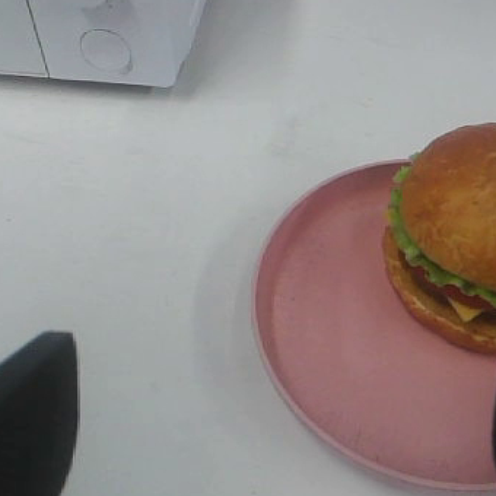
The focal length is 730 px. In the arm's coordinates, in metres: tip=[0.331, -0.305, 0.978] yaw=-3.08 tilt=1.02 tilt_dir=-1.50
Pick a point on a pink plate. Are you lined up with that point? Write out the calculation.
Pink plate: pixel (324, 356)
Where the gripper would land, going straight down: below the picture
Error right in the picture ≈ 0.018 m
Error up in the picture ≈ 0.120 m
Picture right, in the arm's axes = (cos(yaw), sin(yaw)) = (cos(-3.08), sin(-3.08)) = (-0.998, -0.062)
Picture up, in the arm's axes = (-sin(yaw), cos(yaw)) = (0.062, -0.998)
Move = error right * picture right + error up * picture up = 0.018 * (-0.998, -0.062) + 0.120 * (0.062, -0.998) = (-0.011, -0.121) m
New position = tip + move = (0.331, -0.305) + (-0.011, -0.121) = (0.320, -0.426) m
Distance to move = sqrt((-0.011)^2 + (-0.121)^2) = 0.121 m
Lined up (within 0.02 m)? 0.121 >= 0.02, so no
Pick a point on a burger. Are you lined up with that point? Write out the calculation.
Burger: pixel (495, 235)
Where the gripper would land, going straight down: below the picture
Error right in the picture ≈ 0.093 m
Error up in the picture ≈ 0.138 m
Picture right, in the arm's axes = (cos(yaw), sin(yaw)) = (cos(-3.08), sin(-3.08)) = (-0.998, -0.062)
Picture up, in the arm's axes = (-sin(yaw), cos(yaw)) = (0.062, -0.998)
Move = error right * picture right + error up * picture up = 0.093 * (-0.998, -0.062) + 0.138 * (0.062, -0.998) = (-0.084, -0.143) m
New position = tip + move = (0.331, -0.305) + (-0.084, -0.143) = (0.247, -0.448) m
Distance to move = sqrt((-0.084)^2 + (-0.143)^2) = 0.166 m
Lined up (within 0.02 m)? 0.166 >= 0.02, so no
